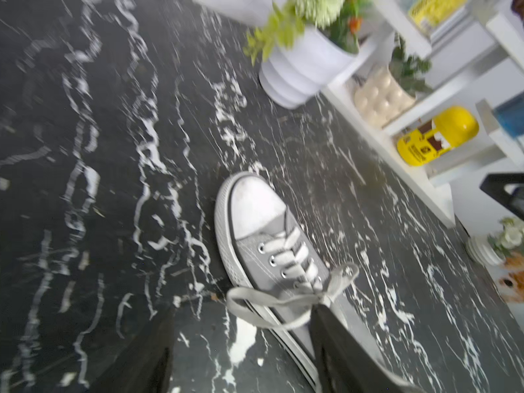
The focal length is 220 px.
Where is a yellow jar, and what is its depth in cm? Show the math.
Location: (452, 127)
Endpoints: (429, 121), (446, 152)
Size in pixels = sqrt((446 - 429)**2 + (152 - 121)**2) = 35 px
True size ~ 6.7 cm
Distance from the camera = focal length * true size / size in pixels = 220 * 6.7 / 35 = 42.1 cm
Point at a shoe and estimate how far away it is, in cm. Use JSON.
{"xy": [282, 279], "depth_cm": 19.6}
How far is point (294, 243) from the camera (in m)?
0.209
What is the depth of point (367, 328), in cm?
26.1
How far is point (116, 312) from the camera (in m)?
0.159
